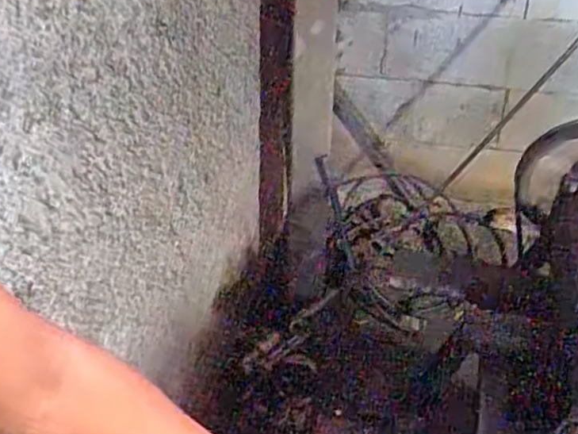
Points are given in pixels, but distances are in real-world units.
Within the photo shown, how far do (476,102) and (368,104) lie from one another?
32.8 cm

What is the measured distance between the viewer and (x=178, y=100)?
1.189 m

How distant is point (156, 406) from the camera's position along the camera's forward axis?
1.507ft

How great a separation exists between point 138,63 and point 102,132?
0.147 metres

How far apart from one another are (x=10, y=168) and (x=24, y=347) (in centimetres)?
49.1

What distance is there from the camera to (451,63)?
1590 mm

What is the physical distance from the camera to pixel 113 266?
3.424 ft

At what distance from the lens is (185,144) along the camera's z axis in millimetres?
1238

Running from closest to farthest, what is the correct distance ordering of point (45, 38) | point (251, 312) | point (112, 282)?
1. point (45, 38)
2. point (112, 282)
3. point (251, 312)

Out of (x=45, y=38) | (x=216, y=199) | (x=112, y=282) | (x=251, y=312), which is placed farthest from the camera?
(x=251, y=312)

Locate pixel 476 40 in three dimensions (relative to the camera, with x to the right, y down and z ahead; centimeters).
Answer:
(47.2, -44.3, 151.0)

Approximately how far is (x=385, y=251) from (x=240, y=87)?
67.2 cm

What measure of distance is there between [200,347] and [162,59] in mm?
656

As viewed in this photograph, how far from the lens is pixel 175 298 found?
129.8 cm

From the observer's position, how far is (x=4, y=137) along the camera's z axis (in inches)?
30.92

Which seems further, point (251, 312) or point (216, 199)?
point (251, 312)

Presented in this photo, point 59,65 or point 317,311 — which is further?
point 317,311

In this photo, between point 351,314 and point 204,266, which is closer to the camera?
point 204,266

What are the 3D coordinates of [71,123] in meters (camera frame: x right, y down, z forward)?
(-0.302, -0.131, 0.899)

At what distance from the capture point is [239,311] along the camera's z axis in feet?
5.085

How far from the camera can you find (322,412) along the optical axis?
143.0cm

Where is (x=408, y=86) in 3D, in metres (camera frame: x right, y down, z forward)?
(0.340, -0.369, 1.710)

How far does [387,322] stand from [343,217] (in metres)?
0.402
